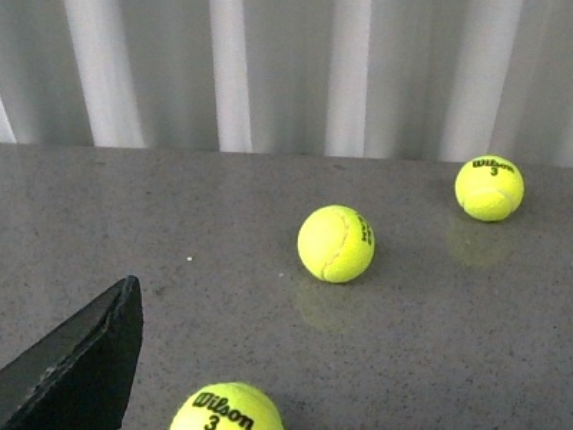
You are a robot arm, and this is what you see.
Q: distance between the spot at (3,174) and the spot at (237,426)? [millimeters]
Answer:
472 mm
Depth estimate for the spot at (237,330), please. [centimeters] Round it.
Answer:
47 cm
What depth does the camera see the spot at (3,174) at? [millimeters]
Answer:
659 mm
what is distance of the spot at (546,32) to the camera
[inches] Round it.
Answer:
24 in
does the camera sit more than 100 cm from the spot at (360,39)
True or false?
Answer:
false
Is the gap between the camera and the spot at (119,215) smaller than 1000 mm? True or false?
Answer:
true
